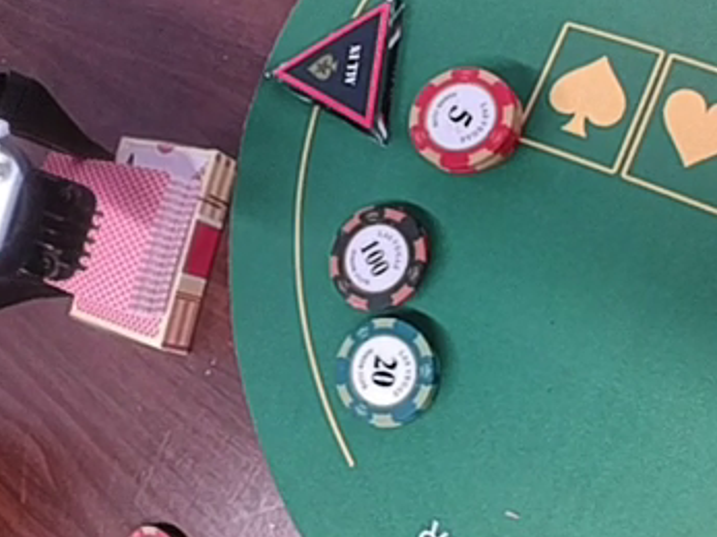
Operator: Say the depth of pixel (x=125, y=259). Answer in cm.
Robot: The camera is 29 cm from pixel (x=125, y=259).
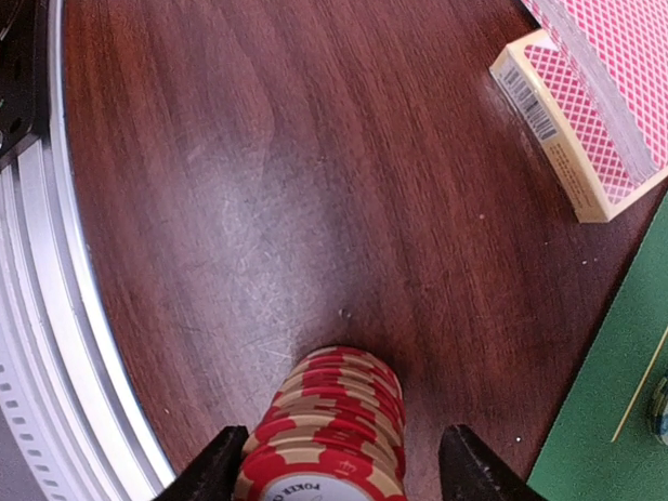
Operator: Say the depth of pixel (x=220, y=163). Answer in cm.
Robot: The camera is 13 cm from pixel (x=220, y=163).
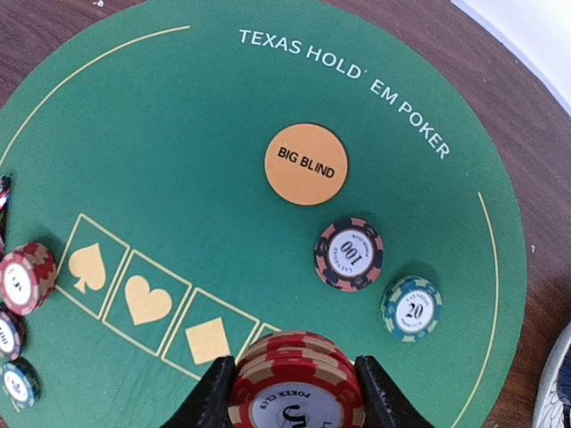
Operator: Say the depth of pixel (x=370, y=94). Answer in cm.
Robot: The camera is 19 cm from pixel (x=370, y=94).
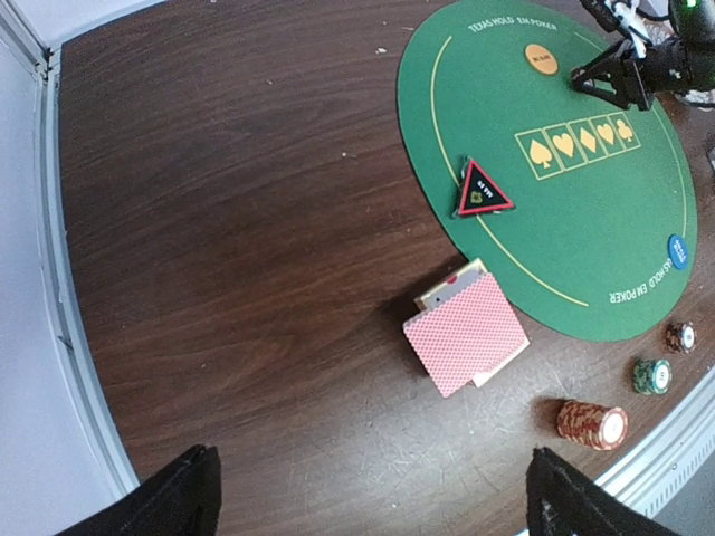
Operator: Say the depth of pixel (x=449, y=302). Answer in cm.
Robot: The camera is 29 cm from pixel (x=449, y=302).
